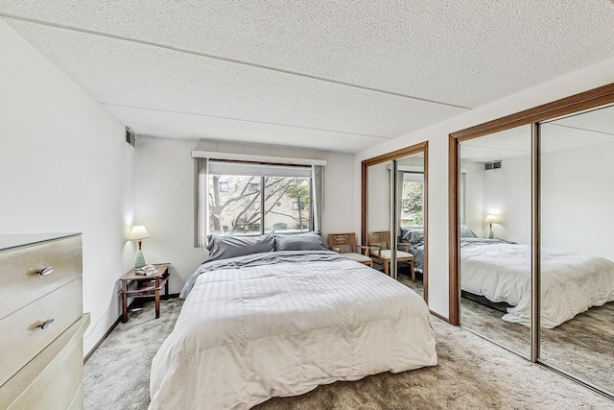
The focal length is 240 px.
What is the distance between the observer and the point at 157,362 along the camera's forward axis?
5.34ft

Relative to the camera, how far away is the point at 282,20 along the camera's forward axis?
4.31ft

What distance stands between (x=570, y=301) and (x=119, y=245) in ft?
14.9

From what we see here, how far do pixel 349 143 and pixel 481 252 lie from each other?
234 cm

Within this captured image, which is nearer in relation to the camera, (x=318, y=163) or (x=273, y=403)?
(x=273, y=403)

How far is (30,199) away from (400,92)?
110 inches

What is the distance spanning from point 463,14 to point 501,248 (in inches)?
84.7

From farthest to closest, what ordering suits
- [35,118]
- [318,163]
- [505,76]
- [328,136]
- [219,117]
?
[318,163] → [328,136] → [219,117] → [505,76] → [35,118]

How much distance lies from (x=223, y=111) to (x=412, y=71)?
1.84 m

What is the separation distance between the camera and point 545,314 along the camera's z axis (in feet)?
6.85

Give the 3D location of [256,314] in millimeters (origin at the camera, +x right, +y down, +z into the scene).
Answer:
(-358, 777, 1738)

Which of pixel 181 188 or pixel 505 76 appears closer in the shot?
pixel 505 76

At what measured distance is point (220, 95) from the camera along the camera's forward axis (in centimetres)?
221

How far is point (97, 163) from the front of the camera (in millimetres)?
2342

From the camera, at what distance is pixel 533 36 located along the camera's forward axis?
4.72ft

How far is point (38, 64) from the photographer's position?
158 centimetres

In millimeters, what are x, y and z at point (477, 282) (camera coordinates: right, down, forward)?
(1839, 839, 2641)

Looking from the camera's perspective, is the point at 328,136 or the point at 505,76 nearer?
the point at 505,76

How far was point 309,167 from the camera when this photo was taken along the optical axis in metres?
4.39

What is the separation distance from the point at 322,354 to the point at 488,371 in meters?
1.41

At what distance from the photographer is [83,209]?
6.91 ft

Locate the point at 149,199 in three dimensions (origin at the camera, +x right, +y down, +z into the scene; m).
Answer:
(-2.28, -0.08, 3.53)

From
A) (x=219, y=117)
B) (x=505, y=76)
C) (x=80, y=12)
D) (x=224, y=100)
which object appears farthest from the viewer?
(x=219, y=117)
